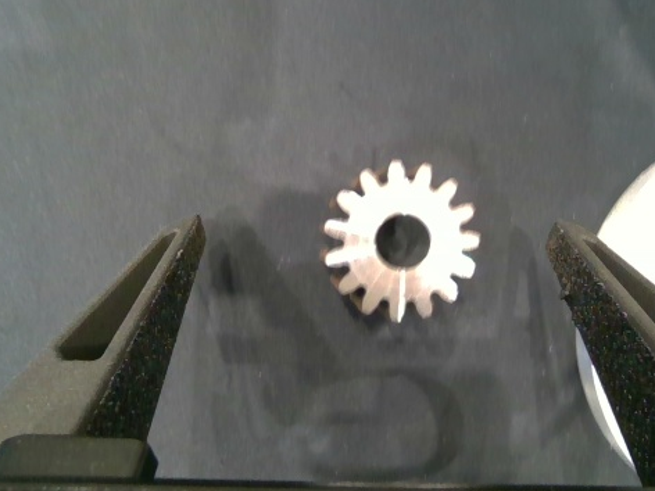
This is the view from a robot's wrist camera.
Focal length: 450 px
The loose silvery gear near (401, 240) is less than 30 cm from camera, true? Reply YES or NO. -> YES
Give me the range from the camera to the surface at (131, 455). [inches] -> 2.4
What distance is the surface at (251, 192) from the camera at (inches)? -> 5.6
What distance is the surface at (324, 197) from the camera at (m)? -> 0.143
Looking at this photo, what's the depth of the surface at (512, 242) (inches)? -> 5.9
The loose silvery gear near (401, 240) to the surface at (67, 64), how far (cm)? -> 11.5
